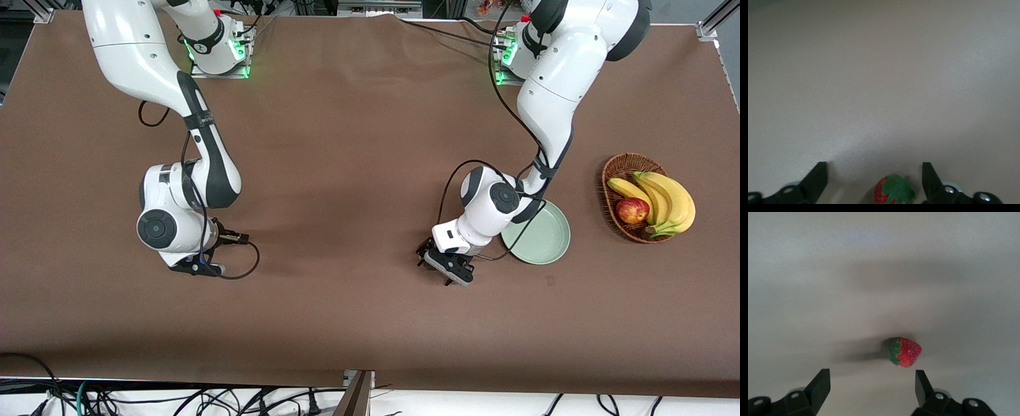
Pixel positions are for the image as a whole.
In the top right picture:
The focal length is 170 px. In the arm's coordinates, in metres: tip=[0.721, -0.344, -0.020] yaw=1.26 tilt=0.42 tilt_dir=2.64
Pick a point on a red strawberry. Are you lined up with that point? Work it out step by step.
Red strawberry: pixel (893, 191)
Going straight down, the gripper lands at: (874, 166)
Error right in the image ≈ 0.015 m
Error up in the image ≈ -0.019 m
Image right, in the arm's axes = (cos(yaw), sin(yaw)) = (cos(1.26), sin(1.26)) = (0.306, 0.952)
Image up, in the arm's axes = (-sin(yaw), cos(yaw)) = (-0.952, 0.306)
Move = error right × image right + error up × image up = 0.015 × (0.306, 0.952) + (-0.019) × (-0.952, 0.306) = (0.023, 0.008) m
Target = tip + move = (0.721, -0.344) + (0.023, 0.008) = (0.744, -0.336) m
Distance to move = √(0.023² + 0.008²) = 0.024 m
Lined up (within 0.02 m)? 0.024 ≥ 0.02, so no
